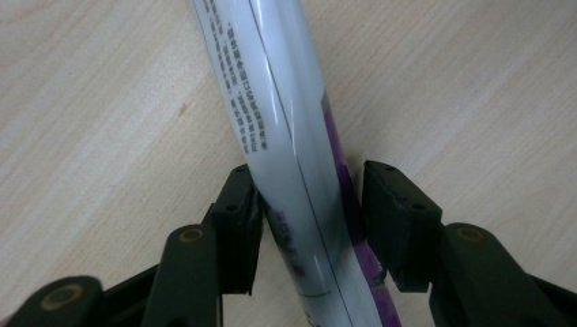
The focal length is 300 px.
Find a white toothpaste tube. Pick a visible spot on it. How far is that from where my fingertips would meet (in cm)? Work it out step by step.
Where the fingertips would meet: pixel (313, 183), depth ≈ 11.4 cm
White toothpaste tube: pixel (255, 30), depth ≈ 7.0 cm
Forward = object depth - fingertip depth = 7.0 - 11.4 = -4.4 cm
Right of the fingertips ≈ -1.8 cm
Down from the fingertips ≈ -3.9 cm
Straight-line distance = √(forward² + right² + down²) = √((-4.4)² + (-1.8)² + (-3.9)²) = 6.1 cm
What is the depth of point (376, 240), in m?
0.083
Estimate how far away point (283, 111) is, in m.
0.074
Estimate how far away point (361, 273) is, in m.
0.090
